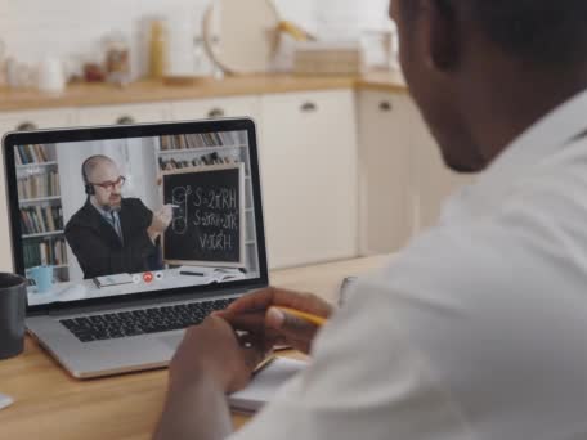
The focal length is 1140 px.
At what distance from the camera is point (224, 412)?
1162mm

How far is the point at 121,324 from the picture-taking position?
5.11ft

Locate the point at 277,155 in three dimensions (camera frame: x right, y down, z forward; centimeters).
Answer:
(-6, -25, 439)

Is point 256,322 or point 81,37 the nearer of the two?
point 256,322

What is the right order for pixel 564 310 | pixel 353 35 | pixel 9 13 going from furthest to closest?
pixel 353 35, pixel 9 13, pixel 564 310

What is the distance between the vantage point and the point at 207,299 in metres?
1.67

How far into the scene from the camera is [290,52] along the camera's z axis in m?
4.91

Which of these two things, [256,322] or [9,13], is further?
[9,13]

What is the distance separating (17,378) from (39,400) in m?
0.09

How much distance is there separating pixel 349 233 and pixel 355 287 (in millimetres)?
3974

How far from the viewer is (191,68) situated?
4.66 metres

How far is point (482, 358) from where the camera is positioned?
657mm

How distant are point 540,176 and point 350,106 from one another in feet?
12.5

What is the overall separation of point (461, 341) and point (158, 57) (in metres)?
4.07

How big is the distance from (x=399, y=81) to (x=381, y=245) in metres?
0.68

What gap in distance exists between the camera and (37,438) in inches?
46.7

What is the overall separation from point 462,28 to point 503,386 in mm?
270

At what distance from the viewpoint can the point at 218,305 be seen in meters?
1.64

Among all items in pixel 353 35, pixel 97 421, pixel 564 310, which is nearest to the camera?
pixel 564 310

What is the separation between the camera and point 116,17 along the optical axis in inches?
181

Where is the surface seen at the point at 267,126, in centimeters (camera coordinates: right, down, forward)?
(-10, -35, 432)

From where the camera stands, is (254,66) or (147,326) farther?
(254,66)

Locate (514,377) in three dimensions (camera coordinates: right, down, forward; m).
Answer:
(0.13, 0.09, 0.67)
